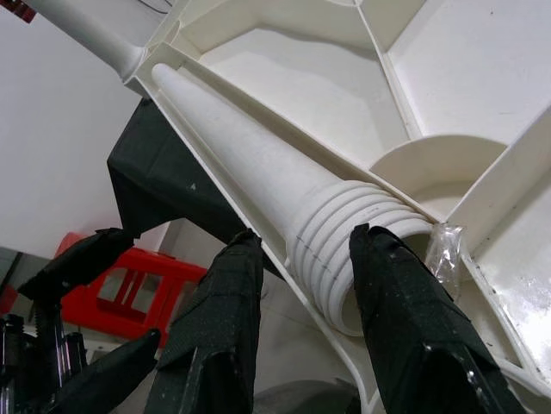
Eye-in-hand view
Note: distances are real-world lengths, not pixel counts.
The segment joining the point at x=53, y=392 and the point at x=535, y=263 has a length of 263 millimeters.
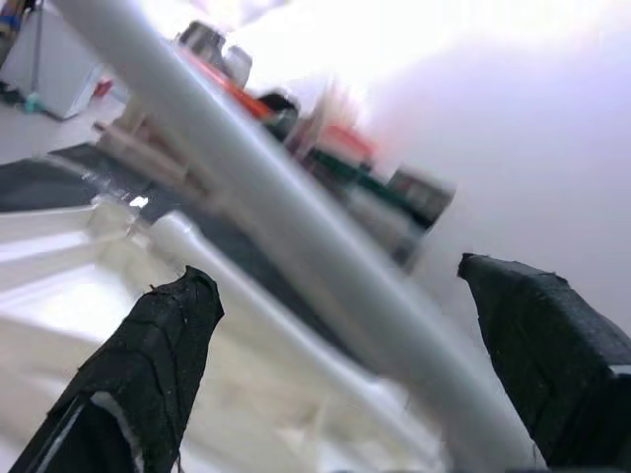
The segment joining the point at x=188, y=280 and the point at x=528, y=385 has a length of 75 millimeters.
